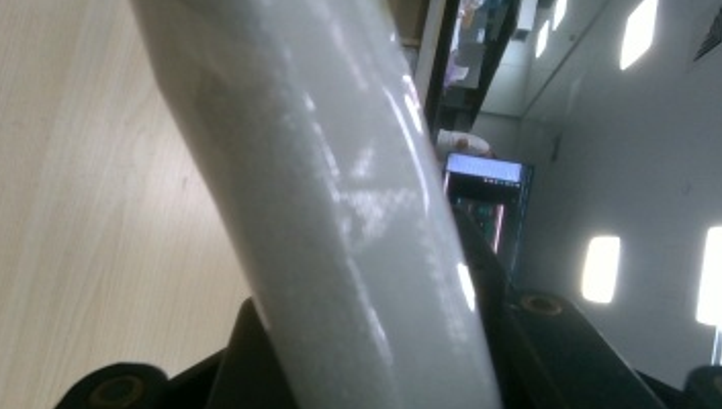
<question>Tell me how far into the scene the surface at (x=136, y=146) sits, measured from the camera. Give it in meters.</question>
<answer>0.28</answer>
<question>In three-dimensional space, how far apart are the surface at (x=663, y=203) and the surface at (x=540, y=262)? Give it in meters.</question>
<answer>0.98</answer>
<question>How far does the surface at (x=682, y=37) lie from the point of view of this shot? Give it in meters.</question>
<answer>3.10</answer>
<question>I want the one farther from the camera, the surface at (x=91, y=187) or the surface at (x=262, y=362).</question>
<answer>surface at (x=91, y=187)</answer>
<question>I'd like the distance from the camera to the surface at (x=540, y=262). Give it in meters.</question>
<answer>3.68</answer>
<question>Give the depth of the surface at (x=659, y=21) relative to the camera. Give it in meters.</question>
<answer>3.29</answer>
